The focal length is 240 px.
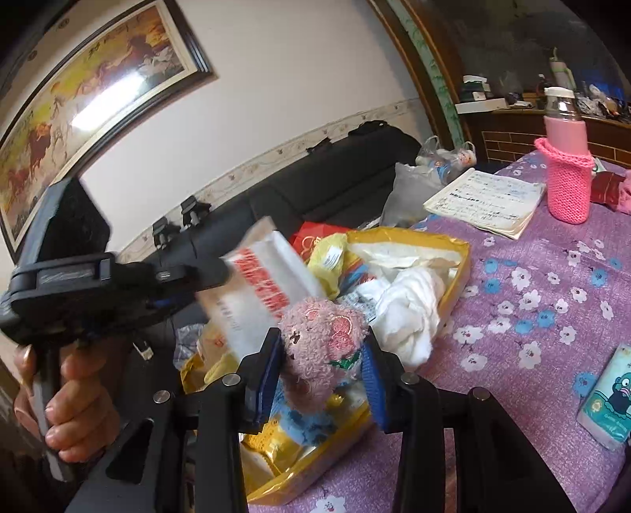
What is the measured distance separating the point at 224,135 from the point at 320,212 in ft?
2.366

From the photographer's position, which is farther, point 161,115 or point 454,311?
point 161,115

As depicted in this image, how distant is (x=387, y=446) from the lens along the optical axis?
13.3 centimetres

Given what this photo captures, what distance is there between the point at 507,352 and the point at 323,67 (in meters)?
1.661

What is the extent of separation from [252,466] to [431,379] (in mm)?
157

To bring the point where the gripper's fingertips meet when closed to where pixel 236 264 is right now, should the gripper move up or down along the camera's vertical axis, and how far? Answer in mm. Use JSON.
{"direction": "up", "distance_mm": 42}

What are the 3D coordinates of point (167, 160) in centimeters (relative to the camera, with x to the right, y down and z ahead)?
(-85.1, -62.2, 109.0)

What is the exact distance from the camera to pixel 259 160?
4.027 ft

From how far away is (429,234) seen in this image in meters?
0.257

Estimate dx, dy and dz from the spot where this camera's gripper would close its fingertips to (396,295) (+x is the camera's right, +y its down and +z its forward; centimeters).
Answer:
(5.2, -2.0, 3.2)

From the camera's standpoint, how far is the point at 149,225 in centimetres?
116.4

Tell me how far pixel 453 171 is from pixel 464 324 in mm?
984

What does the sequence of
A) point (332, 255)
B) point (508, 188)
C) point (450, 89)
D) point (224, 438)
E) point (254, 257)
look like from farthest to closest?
point (450, 89)
point (508, 188)
point (332, 255)
point (254, 257)
point (224, 438)

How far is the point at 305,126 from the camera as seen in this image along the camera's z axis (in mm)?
1241

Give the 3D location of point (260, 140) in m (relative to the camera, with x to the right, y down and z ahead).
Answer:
(-0.325, -0.728, 1.200)

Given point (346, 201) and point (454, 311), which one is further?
point (346, 201)

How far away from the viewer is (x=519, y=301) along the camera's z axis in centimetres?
18.1

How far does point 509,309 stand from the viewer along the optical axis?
180 mm

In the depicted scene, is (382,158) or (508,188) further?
(382,158)

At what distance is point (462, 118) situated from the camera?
96.5cm

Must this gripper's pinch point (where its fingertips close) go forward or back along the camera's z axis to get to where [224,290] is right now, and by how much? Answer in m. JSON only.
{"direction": "forward", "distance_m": 0.046}

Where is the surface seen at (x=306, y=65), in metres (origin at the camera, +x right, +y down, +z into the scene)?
(-0.075, -1.256, 1.103)

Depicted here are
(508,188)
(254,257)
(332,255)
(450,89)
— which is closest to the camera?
(254,257)

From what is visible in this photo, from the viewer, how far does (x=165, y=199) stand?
1153mm

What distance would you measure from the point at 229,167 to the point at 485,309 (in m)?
1.346

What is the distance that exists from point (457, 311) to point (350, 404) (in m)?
0.139

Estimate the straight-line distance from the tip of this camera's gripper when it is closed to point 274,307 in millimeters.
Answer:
62
